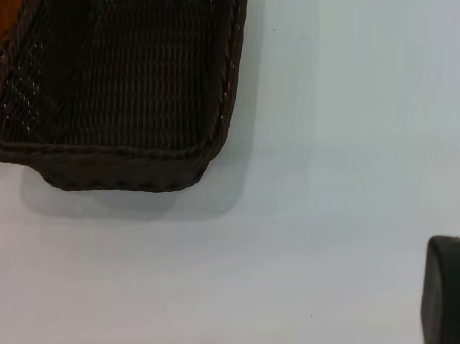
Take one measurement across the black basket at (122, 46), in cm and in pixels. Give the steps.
Physical size ≈ 20.6 cm
Opposite edges: (7, 36), (239, 65)
Size in pixels = √((239 - 7)² + (65 - 36)²) = 234 px
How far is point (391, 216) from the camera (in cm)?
51.6
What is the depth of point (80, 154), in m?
0.456
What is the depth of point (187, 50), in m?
0.626
